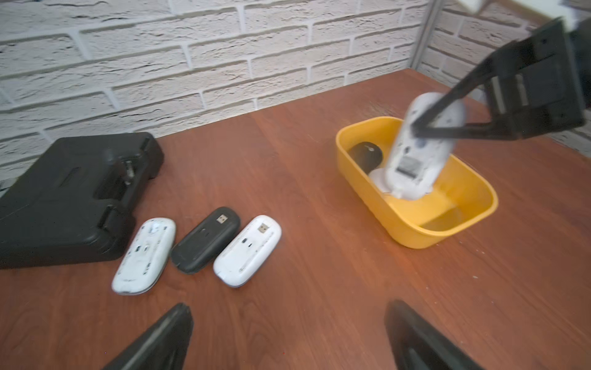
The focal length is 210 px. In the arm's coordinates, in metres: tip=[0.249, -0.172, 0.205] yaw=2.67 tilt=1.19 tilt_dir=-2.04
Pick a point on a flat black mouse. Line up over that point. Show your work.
Flat black mouse: pixel (206, 240)
Spot straight below the gripper: (293, 353)
Gap right in the image ≈ -0.128 m
Gap up in the image ≈ 0.125 m
Image right, in the arm's axes = (cos(yaw), sin(yaw)) = (cos(2.67), sin(2.67)) = (-0.891, 0.454)
Image up, in the arm's axes = (-sin(yaw), cos(yaw)) = (-0.454, -0.891)
Move = gap right · image right + gap up · image up = -0.128 · (-0.891, 0.454) + 0.125 · (-0.454, -0.891) = (0.057, -0.169) m
New position = tip + move = (0.249, -0.172) + (0.057, -0.169) = (0.306, -0.341) m
Distance to move = √(0.057² + (-0.169)²) = 0.178 m
Lined up already (within 0.02 m)? 0.178 ≥ 0.02, so no
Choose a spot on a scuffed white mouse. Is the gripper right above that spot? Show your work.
Scuffed white mouse: pixel (145, 256)
Spot straight below the gripper: (293, 353)
Gap right in the image ≈ -0.210 m
Gap up in the image ≈ 0.103 m
Image right, in the arm's axes = (cos(yaw), sin(yaw)) = (cos(2.67), sin(2.67)) = (-0.891, 0.454)
Image up, in the arm's axes = (-sin(yaw), cos(yaw)) = (-0.454, -0.891)
Move = gap right · image right + gap up · image up = -0.210 · (-0.891, 0.454) + 0.103 · (-0.454, -0.891) = (0.140, -0.187) m
New position = tip + move = (0.249, -0.172) + (0.140, -0.187) = (0.389, -0.359) m
Distance to move = √(0.140² + (-0.187)²) = 0.234 m
Lined up (within 0.02 m)? 0.234 ≥ 0.02, so no
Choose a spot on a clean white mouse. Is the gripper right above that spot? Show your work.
Clean white mouse: pixel (248, 251)
Spot straight below the gripper: (293, 353)
Gap right in the image ≈ -0.064 m
Gap up in the image ≈ 0.108 m
Image right, in the arm's axes = (cos(yaw), sin(yaw)) = (cos(2.67), sin(2.67)) = (-0.891, 0.454)
Image up, in the arm's axes = (-sin(yaw), cos(yaw)) = (-0.454, -0.891)
Move = gap right · image right + gap up · image up = -0.064 · (-0.891, 0.454) + 0.108 · (-0.454, -0.891) = (0.008, -0.125) m
New position = tip + move = (0.249, -0.172) + (0.008, -0.125) = (0.257, -0.297) m
Distance to move = √(0.008² + (-0.125)²) = 0.125 m
Lined up (within 0.02 m)? 0.125 ≥ 0.02, so no
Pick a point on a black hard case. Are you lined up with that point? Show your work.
Black hard case: pixel (64, 198)
Spot straight below the gripper: (293, 353)
Gap right in the image ≈ -0.343 m
Gap up in the image ≈ 0.172 m
Image right, in the arm's axes = (cos(yaw), sin(yaw)) = (cos(2.67), sin(2.67)) = (-0.891, 0.454)
Image up, in the arm's axes = (-sin(yaw), cos(yaw)) = (-0.454, -0.891)
Move = gap right · image right + gap up · image up = -0.343 · (-0.891, 0.454) + 0.172 · (-0.454, -0.891) = (0.228, -0.309) m
New position = tip + move = (0.249, -0.172) + (0.228, -0.309) = (0.477, -0.481) m
Distance to move = √(0.228² + (-0.309)²) = 0.384 m
Lined up (within 0.02 m)? 0.384 ≥ 0.02, so no
